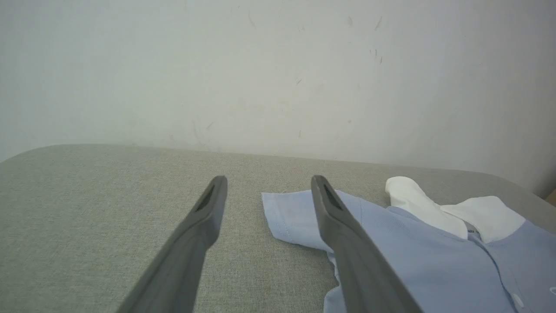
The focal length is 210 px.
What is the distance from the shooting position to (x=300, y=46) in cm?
46.2

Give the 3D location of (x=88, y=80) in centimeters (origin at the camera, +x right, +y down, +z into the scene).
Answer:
(-41.3, -15.8, 45.9)

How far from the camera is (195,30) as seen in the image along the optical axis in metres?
0.430

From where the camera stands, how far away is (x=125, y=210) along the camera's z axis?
24.3 centimetres

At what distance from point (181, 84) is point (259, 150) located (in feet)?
0.806

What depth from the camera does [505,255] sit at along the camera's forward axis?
0.234 metres

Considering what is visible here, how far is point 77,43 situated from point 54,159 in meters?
0.258

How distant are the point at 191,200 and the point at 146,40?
0.367m

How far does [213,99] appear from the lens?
0.507m

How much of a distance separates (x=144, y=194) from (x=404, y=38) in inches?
22.96

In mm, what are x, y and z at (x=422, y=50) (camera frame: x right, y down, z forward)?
(341, -236, 486)

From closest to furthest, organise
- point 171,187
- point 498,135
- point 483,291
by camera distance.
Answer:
point 483,291 → point 171,187 → point 498,135

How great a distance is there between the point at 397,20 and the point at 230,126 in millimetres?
447

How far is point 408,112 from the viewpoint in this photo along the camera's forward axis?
0.569m

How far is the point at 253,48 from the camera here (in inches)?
17.94

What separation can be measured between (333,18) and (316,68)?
0.103 metres

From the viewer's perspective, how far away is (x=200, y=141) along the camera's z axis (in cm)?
56.0

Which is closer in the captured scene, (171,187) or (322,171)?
(171,187)

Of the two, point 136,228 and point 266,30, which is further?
point 266,30

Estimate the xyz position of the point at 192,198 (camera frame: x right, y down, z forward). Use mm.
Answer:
(-106, 59, 274)

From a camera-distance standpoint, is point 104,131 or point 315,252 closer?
point 315,252

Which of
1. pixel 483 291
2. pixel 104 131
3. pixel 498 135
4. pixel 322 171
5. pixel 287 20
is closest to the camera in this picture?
pixel 483 291

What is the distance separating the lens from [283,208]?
263mm
